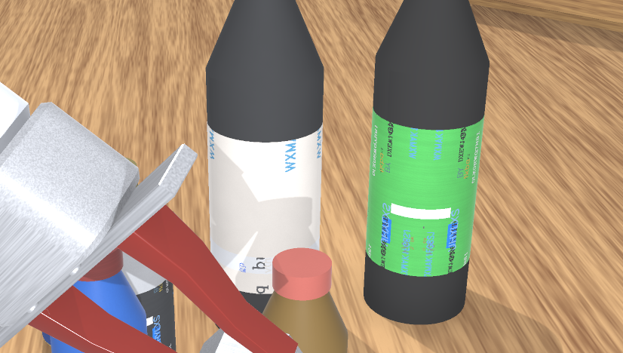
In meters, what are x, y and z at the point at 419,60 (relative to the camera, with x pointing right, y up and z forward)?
(0.069, 0.073, 0.601)

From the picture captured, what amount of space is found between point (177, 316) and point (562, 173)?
0.429m

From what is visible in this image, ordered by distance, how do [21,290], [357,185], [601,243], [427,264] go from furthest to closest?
[357,185], [601,243], [427,264], [21,290]

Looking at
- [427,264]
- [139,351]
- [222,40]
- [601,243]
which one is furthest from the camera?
[601,243]

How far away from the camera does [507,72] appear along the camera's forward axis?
1.200m

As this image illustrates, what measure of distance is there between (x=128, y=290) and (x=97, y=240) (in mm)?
200

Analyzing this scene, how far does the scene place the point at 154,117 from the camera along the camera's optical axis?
103.3 cm

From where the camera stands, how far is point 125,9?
1435 millimetres

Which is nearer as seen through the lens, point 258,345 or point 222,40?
point 258,345

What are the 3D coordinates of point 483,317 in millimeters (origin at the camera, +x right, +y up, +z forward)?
(125, -102, 688)

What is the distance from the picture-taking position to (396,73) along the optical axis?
60.9 centimetres

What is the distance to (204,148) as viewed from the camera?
957mm

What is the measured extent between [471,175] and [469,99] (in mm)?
58

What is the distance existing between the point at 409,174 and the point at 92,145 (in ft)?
1.170

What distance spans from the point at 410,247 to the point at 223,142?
15.1 cm

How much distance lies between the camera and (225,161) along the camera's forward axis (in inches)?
23.76

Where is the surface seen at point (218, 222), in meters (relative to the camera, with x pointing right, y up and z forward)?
(-0.062, -0.031, 0.629)

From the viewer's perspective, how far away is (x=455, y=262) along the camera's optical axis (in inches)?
26.13

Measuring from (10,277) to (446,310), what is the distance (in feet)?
1.392

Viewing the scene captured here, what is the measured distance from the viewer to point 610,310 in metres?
0.699

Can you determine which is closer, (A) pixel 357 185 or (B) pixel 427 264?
(B) pixel 427 264

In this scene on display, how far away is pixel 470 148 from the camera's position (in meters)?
0.631

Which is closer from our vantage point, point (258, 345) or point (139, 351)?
point (258, 345)
